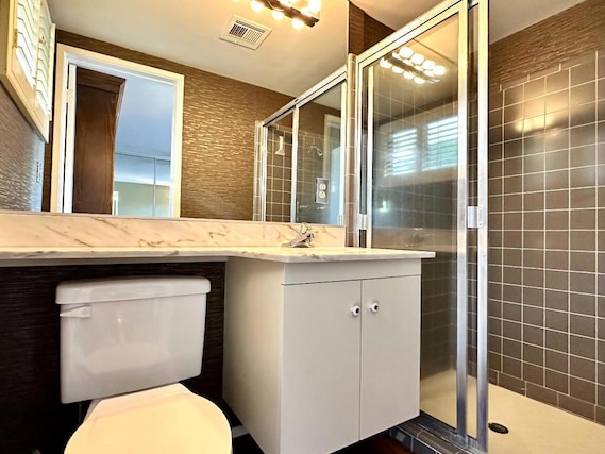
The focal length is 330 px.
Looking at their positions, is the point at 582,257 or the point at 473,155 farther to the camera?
the point at 582,257

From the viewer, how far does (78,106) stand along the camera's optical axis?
1188 mm

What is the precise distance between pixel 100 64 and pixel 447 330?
1757 millimetres

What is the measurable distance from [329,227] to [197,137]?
0.78m

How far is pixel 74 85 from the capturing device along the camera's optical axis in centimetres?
119

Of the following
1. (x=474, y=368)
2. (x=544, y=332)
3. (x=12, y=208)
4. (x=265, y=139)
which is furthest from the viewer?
(x=544, y=332)

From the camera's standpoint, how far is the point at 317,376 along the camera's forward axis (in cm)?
103

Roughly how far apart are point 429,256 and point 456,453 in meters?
0.74

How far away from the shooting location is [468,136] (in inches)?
51.5

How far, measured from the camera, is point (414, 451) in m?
1.31

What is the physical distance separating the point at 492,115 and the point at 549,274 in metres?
1.08

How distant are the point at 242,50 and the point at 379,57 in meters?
0.72

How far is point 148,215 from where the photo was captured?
4.14 feet

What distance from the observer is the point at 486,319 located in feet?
4.11

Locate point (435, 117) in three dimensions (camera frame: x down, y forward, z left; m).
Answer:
(-0.52, 1.56, -0.63)

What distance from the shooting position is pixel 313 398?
40.2 inches

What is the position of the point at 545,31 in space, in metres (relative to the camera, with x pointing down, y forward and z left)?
(-1.17, 1.96, -1.45)

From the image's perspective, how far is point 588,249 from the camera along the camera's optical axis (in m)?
1.77

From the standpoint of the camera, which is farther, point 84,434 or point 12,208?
point 12,208

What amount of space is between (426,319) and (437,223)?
0.44 meters

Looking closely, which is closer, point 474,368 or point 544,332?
point 474,368

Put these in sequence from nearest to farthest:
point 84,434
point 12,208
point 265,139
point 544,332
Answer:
point 84,434 → point 12,208 → point 265,139 → point 544,332

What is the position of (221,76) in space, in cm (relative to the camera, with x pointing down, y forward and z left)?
(-68, 147, 37)
